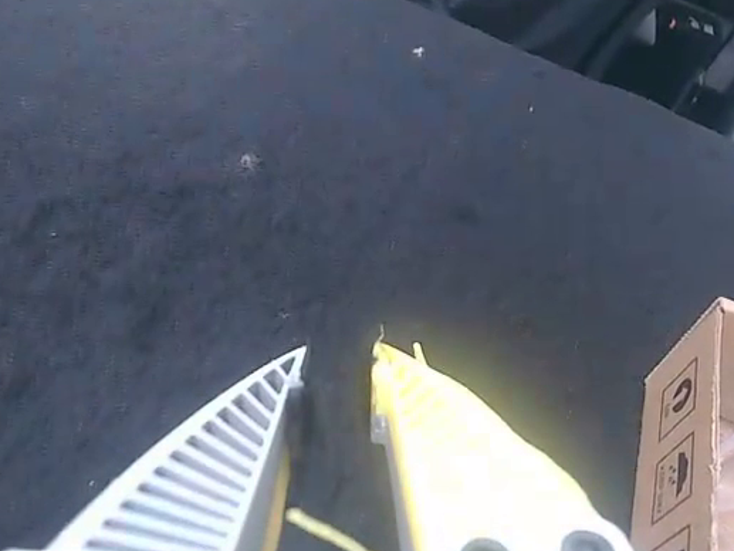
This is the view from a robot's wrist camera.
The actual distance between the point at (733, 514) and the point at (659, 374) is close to 52mm.
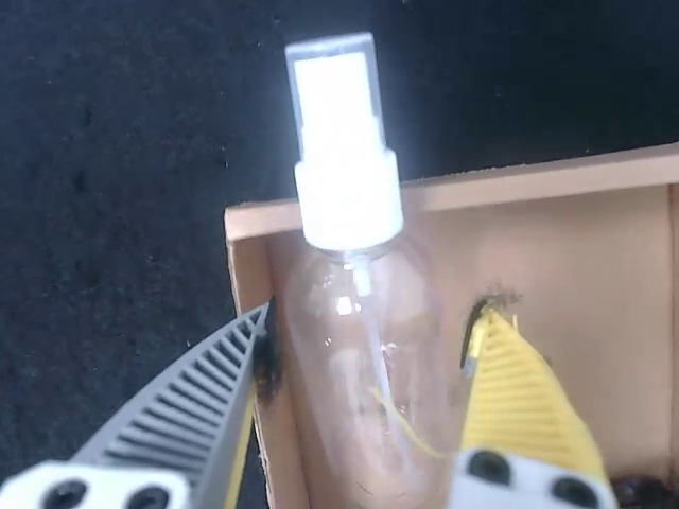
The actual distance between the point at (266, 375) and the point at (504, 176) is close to 75mm.
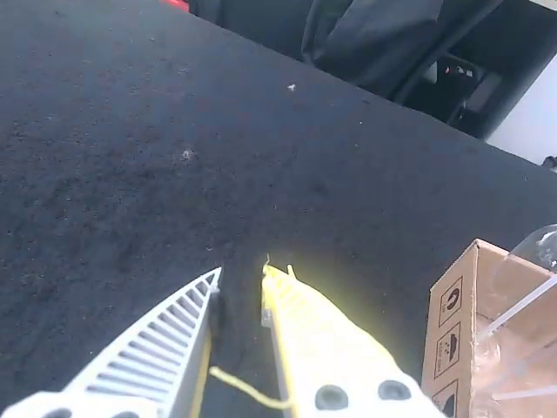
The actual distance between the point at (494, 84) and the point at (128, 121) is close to 1213mm.
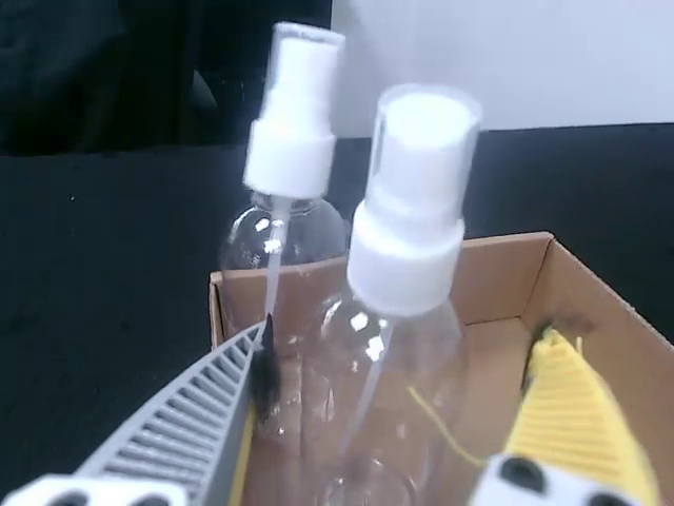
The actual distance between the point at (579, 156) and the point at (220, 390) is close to 442mm.
